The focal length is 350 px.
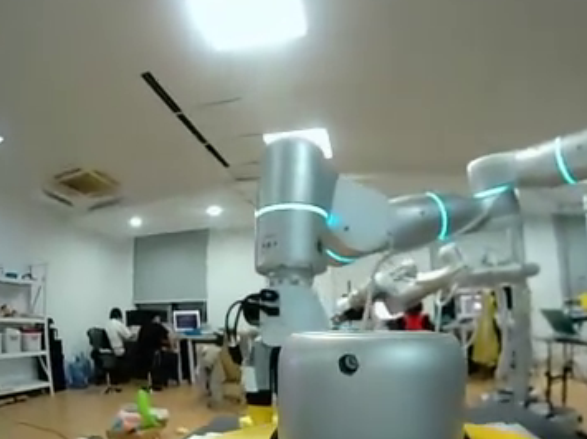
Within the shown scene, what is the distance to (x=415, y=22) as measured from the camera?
184.1cm

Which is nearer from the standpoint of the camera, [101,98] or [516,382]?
[516,382]

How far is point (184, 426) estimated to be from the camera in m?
2.621

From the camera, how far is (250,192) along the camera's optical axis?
4.572 meters

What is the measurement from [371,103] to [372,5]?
106.8 cm

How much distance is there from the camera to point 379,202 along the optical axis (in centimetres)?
55.5

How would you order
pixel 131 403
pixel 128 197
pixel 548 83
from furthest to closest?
pixel 128 197
pixel 131 403
pixel 548 83

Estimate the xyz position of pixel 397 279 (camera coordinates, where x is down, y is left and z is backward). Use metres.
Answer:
(0.288, -0.499, -1.614)

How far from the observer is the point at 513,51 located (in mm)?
1887

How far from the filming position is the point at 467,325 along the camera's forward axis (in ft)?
13.651

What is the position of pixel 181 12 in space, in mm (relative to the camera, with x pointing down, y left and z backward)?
(-1250, 741, -1769)

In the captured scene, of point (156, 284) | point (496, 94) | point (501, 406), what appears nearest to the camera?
point (501, 406)

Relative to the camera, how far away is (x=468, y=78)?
2.271 meters

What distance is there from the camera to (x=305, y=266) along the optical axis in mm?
454

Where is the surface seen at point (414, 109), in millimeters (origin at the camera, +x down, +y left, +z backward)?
(-976, -980, -2789)

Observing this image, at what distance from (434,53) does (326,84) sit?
32.64 inches

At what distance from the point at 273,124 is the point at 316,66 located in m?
0.853

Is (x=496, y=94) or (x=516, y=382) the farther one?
(x=496, y=94)

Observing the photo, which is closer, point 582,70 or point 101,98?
point 582,70

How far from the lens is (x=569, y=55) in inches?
67.67

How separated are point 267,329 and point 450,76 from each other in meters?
2.522

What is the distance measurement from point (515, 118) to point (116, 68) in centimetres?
328.9

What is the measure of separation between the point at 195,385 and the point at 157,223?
2.487 metres
